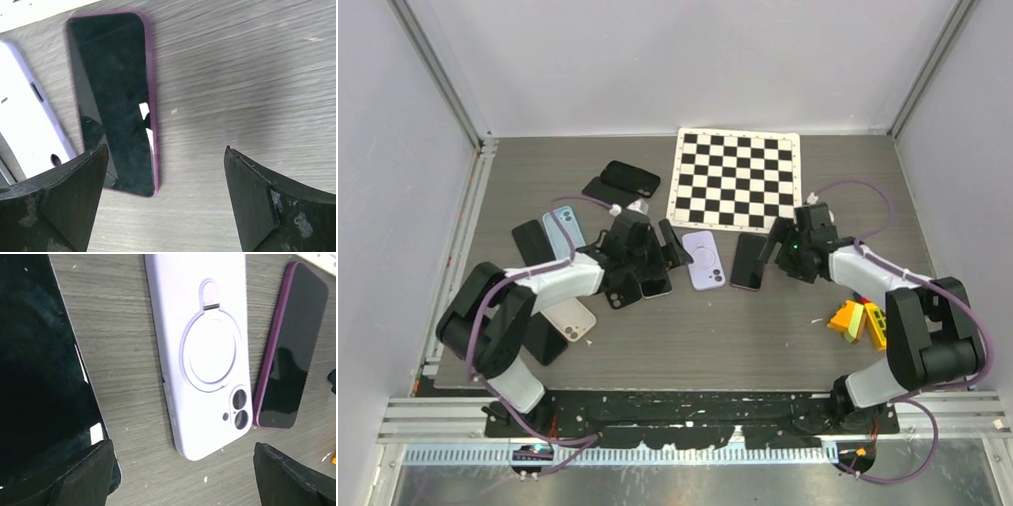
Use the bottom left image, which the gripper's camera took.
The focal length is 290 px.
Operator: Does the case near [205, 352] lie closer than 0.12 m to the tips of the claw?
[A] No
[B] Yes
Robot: B
